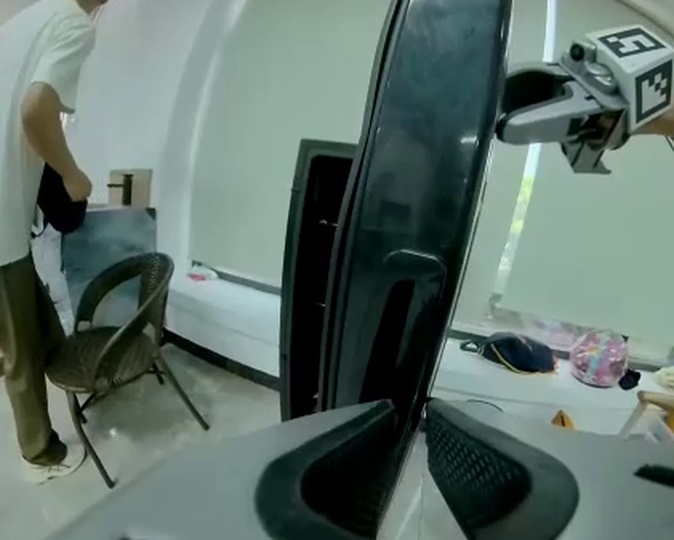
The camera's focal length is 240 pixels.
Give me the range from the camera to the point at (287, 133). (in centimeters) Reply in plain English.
Roughly 115.0 cm from the viewpoint.
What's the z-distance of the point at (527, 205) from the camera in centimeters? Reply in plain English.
Close to 81.5 cm.
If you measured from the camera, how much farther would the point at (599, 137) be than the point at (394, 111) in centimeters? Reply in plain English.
About 3.3 cm further away.
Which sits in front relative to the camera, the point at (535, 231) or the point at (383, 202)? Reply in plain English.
The point at (383, 202), I think.
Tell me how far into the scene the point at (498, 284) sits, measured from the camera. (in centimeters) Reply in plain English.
About 92.9 cm from the camera.
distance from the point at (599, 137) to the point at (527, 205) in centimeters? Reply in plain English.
About 89.4 cm, straight-line.
